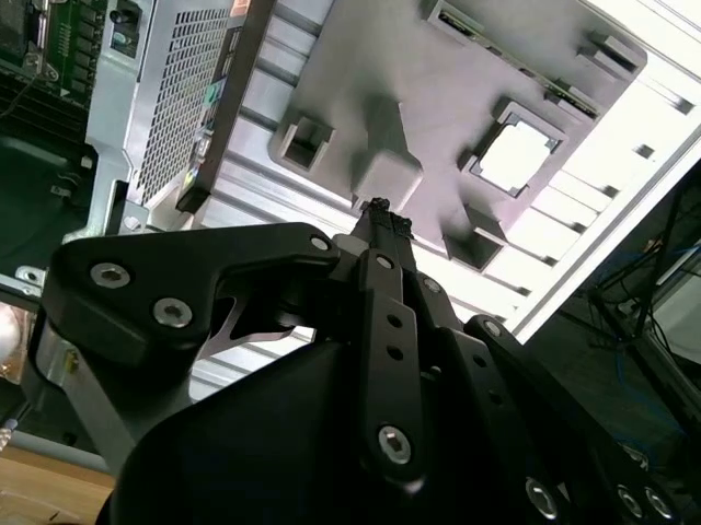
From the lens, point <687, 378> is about 40.0 inches away.
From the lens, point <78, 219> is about 12.0 inches away.
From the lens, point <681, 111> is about 13.1 inches away.
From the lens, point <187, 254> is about 3.4 inches away.
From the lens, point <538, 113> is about 13.1 inches away.
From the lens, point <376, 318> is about 3.6 inches away.
